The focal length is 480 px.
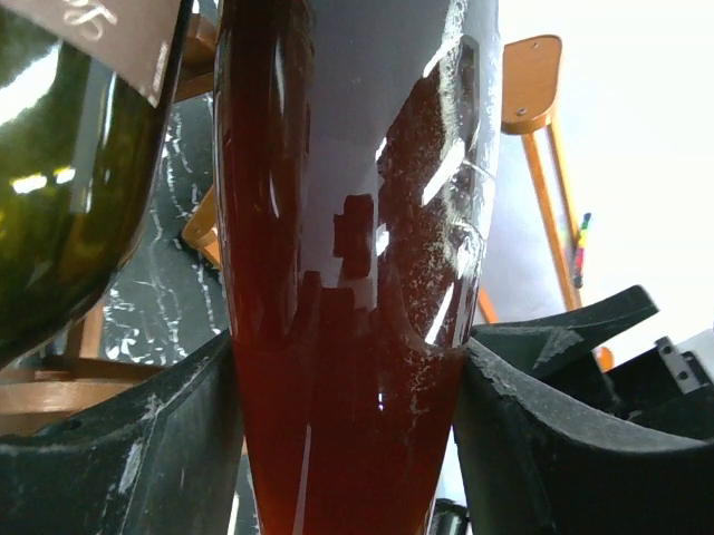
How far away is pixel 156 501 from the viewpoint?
6.9cm

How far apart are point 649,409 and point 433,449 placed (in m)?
0.254

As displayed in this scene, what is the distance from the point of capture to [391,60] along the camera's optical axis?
8.5 centimetres

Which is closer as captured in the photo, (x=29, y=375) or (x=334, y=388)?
(x=334, y=388)

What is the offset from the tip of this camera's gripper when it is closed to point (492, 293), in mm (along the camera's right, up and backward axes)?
(232, -25, -666)

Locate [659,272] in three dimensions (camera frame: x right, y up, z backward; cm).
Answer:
(43.6, -0.7, -68.9)

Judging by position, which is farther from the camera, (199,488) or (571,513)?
(199,488)

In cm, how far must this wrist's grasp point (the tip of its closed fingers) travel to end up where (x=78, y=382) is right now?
15.5

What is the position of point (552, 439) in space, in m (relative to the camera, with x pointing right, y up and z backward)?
(0.026, -0.023, -0.063)

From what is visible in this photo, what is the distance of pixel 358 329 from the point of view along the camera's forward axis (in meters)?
0.097

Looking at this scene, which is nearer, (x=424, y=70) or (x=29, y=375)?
(x=424, y=70)

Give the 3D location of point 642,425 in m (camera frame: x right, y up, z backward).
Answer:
(0.168, -0.093, -0.282)

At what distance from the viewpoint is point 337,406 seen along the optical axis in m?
0.102

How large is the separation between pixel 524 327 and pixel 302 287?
255 millimetres

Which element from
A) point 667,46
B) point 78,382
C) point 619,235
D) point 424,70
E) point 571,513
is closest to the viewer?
point 571,513

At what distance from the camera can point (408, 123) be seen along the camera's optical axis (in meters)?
0.088

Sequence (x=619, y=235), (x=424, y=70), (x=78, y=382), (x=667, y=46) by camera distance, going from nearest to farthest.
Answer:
1. (x=424, y=70)
2. (x=78, y=382)
3. (x=667, y=46)
4. (x=619, y=235)

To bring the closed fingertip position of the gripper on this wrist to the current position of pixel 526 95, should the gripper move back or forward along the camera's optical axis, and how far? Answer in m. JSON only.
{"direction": "forward", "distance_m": 0.188}

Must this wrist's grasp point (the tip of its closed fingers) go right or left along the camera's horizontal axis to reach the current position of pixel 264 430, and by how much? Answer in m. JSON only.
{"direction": "left", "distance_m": 0.018}

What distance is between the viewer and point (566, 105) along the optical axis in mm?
699

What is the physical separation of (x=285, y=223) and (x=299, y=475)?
0.187ft

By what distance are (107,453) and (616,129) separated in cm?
76.4

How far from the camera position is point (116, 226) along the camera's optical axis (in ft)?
0.278

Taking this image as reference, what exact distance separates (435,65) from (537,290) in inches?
29.51

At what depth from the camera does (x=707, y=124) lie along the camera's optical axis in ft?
2.037

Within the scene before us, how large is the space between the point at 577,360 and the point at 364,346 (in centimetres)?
28.2

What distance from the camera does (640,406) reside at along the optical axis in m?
0.303
